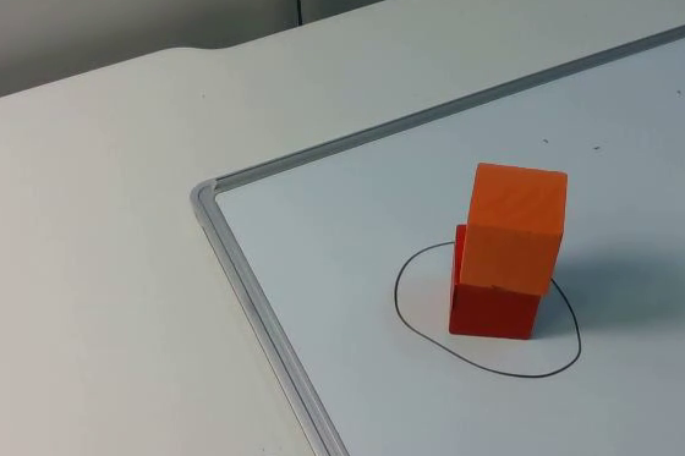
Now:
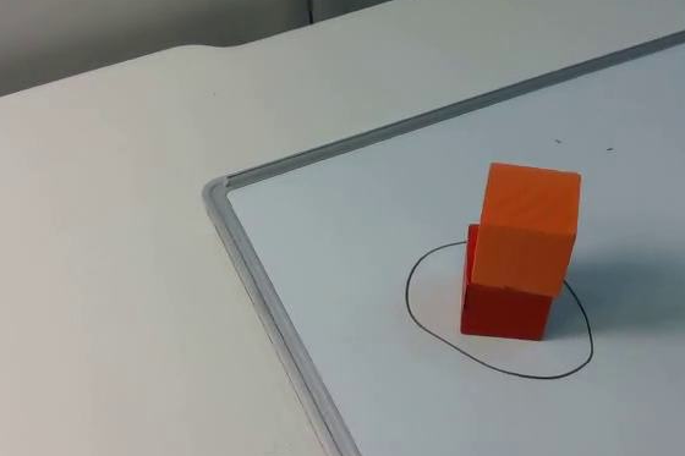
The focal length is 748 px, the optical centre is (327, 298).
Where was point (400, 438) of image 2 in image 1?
[389, 439]
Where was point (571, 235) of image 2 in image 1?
[558, 234]
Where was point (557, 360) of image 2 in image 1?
[546, 359]
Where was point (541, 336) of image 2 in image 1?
[529, 335]
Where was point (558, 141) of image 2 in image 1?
[547, 140]
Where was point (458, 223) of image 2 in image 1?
[444, 224]
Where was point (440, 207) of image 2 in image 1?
[430, 207]
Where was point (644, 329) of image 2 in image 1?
[632, 327]
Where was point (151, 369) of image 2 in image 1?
[140, 373]
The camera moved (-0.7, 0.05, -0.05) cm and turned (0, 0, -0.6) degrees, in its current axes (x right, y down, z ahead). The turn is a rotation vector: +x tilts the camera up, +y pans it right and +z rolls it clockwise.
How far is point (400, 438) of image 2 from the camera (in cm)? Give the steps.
Same point in image 1: (389, 439)
Lens distortion: small
Without the rotation = (389, 439) rotated by (0, 0, 0.6) degrees = (388, 440)
Disparity in x = 388 − 400 = -12 px
Pixels from centre = 388 − 327 = 61 px
Depth = (focal length × move right − pixels from centre × move ahead) ÷ disparity = (748 × (-0.7) − 61 × (-0.05)) ÷ (-12) = (-523.6 − (-3.05)) ÷ (-12) = -520.55 ÷ (-12) = 43.4 cm
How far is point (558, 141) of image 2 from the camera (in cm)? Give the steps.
Same point in image 1: (547, 140)
Lens distortion: small
Without the rotation = (547, 140) rotated by (0, 0, 0.6) degrees = (549, 142)
Disparity in x = 549 − 558 = -9 px, too small to triangulate
Depth ≈ 59.4 cm
